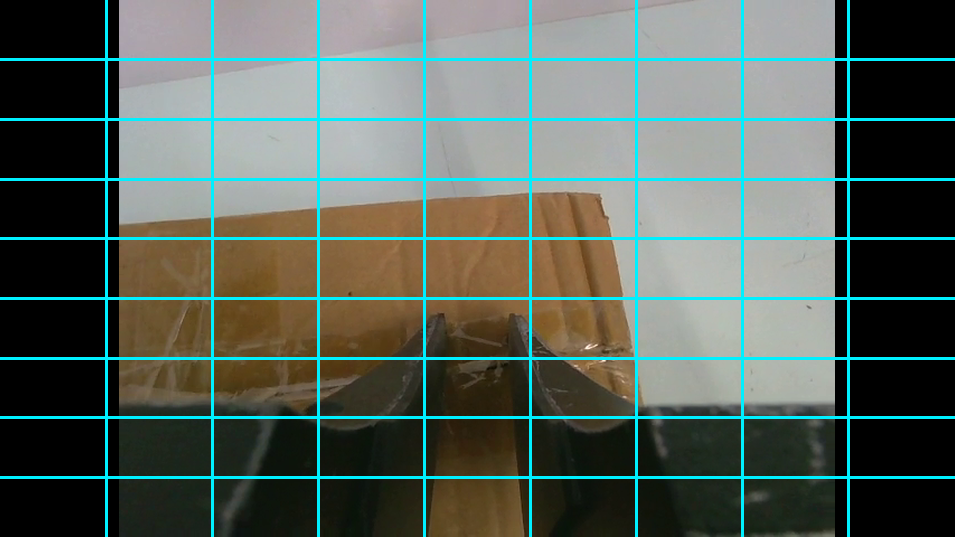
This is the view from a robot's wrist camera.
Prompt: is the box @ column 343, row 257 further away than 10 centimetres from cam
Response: yes

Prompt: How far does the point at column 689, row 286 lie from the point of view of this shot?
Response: 40.1 centimetres

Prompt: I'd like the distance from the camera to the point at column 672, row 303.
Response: 39.5 centimetres

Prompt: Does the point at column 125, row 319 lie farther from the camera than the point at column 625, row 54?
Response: no

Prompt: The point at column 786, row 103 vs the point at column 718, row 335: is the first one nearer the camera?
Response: no

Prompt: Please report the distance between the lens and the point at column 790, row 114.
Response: 47.0 centimetres

